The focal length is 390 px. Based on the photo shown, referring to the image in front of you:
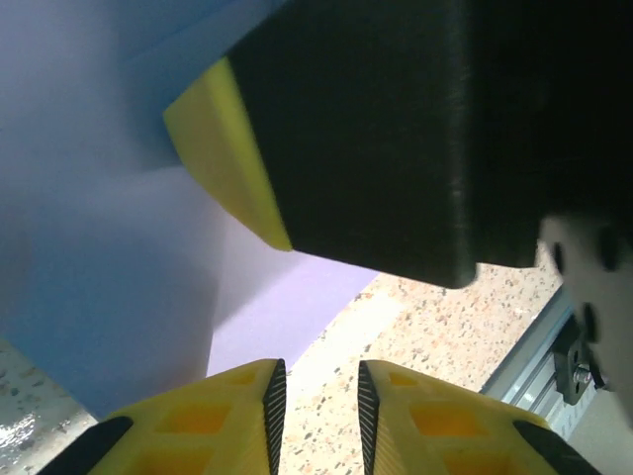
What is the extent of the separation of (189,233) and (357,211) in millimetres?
54

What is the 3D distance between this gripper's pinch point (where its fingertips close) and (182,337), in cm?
3.9

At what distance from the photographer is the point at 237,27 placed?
0.312ft

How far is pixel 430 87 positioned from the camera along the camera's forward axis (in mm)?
47

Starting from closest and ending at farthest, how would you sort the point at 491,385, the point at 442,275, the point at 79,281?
the point at 442,275, the point at 79,281, the point at 491,385

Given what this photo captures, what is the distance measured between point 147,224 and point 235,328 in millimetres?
40

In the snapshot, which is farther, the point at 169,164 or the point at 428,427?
the point at 169,164

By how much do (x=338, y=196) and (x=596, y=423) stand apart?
0.451m

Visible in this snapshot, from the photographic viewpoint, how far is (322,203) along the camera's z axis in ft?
0.208

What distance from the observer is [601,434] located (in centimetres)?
38.1

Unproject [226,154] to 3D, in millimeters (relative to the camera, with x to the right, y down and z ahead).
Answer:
(-15, -14, 65)

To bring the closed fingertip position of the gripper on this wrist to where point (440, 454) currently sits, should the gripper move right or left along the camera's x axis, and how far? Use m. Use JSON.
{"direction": "right", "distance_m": 0.017}

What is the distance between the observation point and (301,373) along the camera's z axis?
0.431 feet

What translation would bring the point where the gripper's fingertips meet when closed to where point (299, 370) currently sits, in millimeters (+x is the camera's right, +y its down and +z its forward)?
(-7, 11, 37)

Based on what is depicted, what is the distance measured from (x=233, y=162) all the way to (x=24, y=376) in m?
0.068

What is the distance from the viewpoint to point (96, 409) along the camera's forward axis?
0.094 meters

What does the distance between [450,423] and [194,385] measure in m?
0.048

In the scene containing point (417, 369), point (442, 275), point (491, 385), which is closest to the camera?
point (442, 275)

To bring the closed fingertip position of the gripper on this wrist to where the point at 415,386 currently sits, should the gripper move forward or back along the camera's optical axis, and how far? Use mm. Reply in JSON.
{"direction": "back", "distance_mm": 19}

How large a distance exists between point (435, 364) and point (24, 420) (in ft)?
0.510

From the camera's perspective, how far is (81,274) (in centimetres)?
8.6

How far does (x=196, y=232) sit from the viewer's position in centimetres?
10.0

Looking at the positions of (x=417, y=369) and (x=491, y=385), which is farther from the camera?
(x=491, y=385)

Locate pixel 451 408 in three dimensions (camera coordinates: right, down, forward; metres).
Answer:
(0.024, 0.030, 0.068)

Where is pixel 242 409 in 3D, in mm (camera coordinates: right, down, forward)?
(-13, 30, 66)

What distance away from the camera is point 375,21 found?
0.045m

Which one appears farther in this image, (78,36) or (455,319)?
(455,319)
